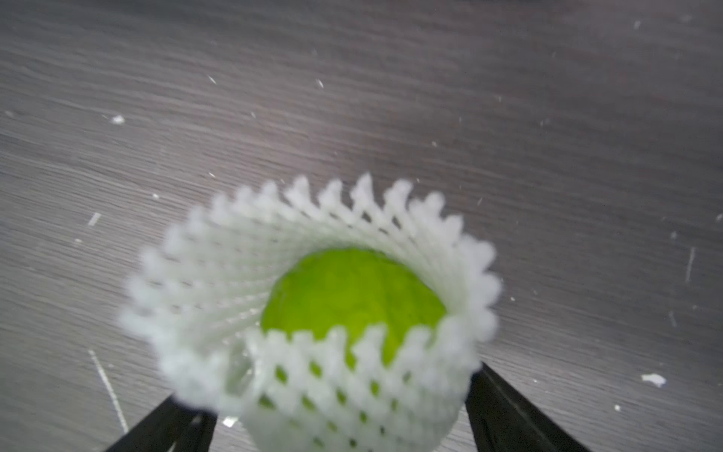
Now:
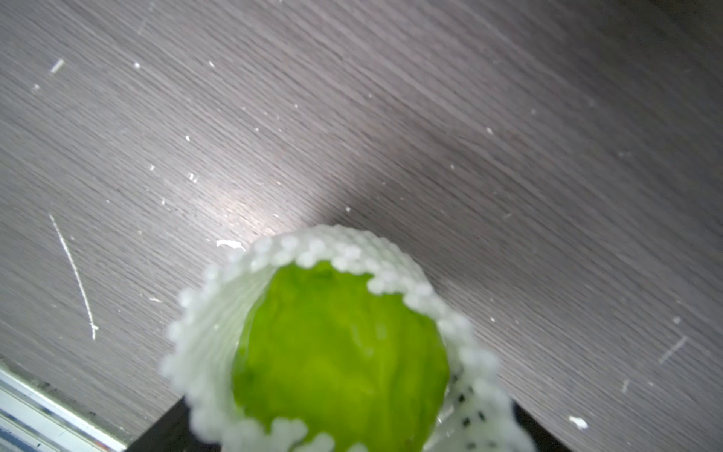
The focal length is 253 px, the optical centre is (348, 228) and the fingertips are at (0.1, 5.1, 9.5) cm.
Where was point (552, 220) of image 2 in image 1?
[517, 190]
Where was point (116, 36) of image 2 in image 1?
[137, 181]
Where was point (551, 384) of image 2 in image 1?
[602, 345]
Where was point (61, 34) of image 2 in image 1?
[96, 194]
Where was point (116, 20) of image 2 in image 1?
[136, 170]
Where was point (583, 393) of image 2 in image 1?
[638, 342]
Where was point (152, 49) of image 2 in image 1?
[166, 180]
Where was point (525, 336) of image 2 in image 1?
[550, 304]
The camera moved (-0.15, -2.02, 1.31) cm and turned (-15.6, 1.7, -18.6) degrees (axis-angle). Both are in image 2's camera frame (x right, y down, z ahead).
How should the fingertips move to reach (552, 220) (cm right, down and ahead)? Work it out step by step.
Same point in image 1: (517, 190)
Lens distortion: small, but non-square pixels can throw off triangulation
Depth by eye: about 11.0 cm
Right of the camera = (x - centre x) * depth / focal length = (552 - 348) * 11.0 / 253 = 8.9 cm
Down from the camera = (y - centre y) * depth / focal length = (220 - 228) * 11.0 / 253 = -0.3 cm
Offset = (right, down, depth) - fingertips = (8.9, -0.3, 11.0) - (0.1, 5.1, 9.5) = (8.8, -5.4, 1.5) cm
Between the fingers? no
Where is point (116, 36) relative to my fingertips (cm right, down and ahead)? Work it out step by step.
Same point in image 1: (137, 181)
Lens distortion: small
Without the rotation = (137, 181) rotated by (15.6, -1.7, 18.6) degrees = (136, 21)
Parallax in x = 136 - 116 = 20 px
Pixels from centre = 136 - 348 = -212 px
Depth = (focal length * move right - pixels from centre * move ahead) / parallax = (253 * (-0.15) - (-212) * 1.31) / 20 = (-37.95 - (-277.72)) / 20 = 239.77 / 20 = 12.0 cm
Right of the camera: about -11.0 cm
Down from the camera: about -8.5 cm
Offset = (right, down, depth) - fingertips = (-11.0, -8.5, 12.0) - (0.1, 5.1, 9.5) = (-11.1, -13.6, 2.5) cm
Between the fingers? no
